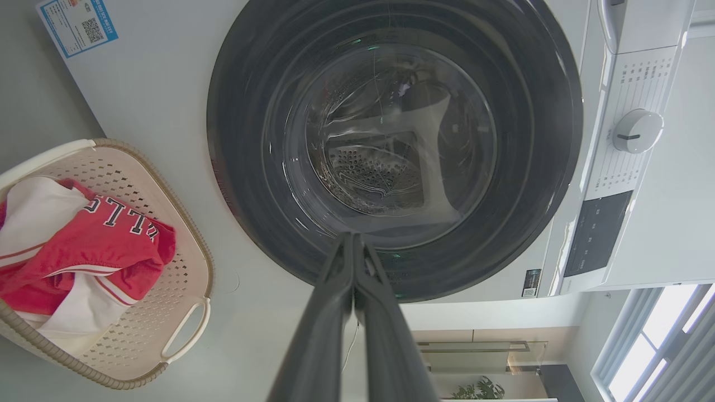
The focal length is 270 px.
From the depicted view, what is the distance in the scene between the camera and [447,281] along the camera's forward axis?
1.292 ft

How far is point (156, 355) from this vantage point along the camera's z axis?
0.333 meters
